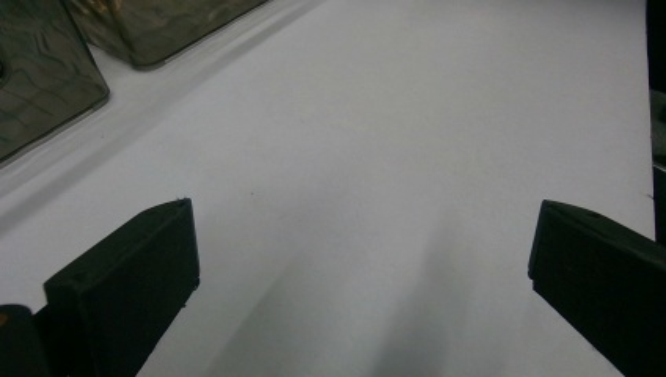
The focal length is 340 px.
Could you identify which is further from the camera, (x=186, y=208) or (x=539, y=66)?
(x=539, y=66)

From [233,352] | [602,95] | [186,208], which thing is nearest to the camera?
[186,208]

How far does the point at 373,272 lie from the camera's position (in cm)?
13.4

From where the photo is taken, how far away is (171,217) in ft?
0.246

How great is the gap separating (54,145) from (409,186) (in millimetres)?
167

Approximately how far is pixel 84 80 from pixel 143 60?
3.7 centimetres

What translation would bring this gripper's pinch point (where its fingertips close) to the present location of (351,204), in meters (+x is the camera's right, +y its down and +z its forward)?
(-0.002, 0.000, 0.039)

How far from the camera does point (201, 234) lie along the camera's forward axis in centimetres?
13.7

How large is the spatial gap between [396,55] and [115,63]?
0.172 meters

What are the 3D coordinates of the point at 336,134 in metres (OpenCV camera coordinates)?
(0.002, -0.028, 0.178)

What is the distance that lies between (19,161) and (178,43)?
10.1 cm

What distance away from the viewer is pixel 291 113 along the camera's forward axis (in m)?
0.184

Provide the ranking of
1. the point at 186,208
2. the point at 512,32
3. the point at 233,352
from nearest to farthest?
the point at 186,208, the point at 233,352, the point at 512,32

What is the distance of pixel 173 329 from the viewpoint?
11.5 cm

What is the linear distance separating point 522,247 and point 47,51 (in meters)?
0.218

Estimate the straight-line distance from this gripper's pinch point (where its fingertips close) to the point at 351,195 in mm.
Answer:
42

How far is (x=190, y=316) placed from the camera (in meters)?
0.118

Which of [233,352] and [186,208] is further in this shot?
[233,352]

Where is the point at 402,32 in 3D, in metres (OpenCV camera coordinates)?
(0.051, -0.114, 0.247)

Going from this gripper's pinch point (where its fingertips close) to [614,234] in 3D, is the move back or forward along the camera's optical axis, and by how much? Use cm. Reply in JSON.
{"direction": "back", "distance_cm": 4.6}

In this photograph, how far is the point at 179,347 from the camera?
112 mm

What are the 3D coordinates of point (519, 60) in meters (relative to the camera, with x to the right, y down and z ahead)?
(0.131, -0.090, 0.238)

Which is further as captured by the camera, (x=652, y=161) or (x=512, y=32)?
(x=512, y=32)

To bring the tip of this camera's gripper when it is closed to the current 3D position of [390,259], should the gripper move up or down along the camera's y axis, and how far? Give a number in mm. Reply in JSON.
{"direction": "down", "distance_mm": 21}

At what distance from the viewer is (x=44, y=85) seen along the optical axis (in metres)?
0.147

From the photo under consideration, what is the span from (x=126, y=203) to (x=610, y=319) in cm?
16.1

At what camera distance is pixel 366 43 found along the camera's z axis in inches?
9.17
